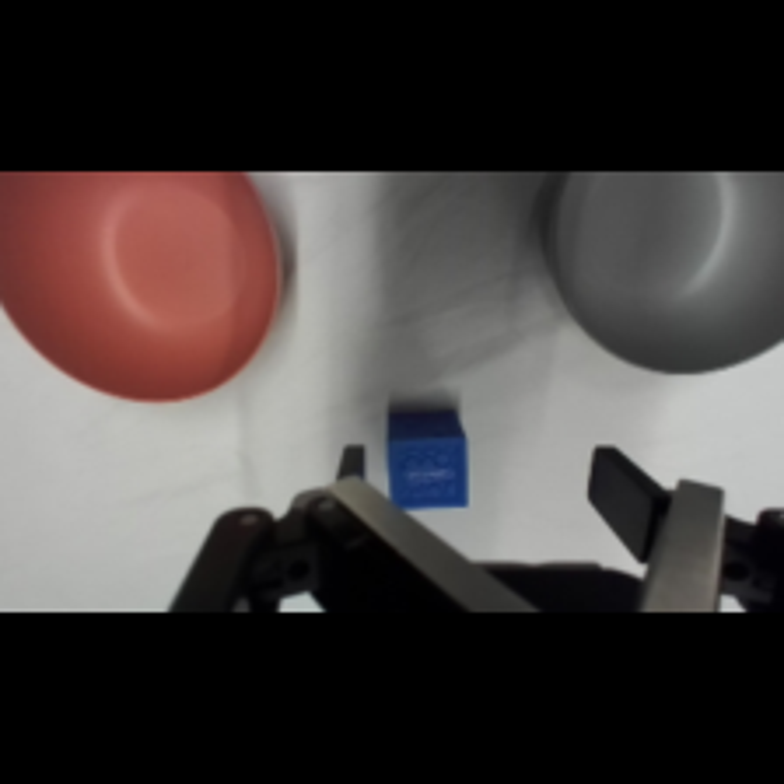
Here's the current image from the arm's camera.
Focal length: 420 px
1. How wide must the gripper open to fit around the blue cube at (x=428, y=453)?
~5.5 cm
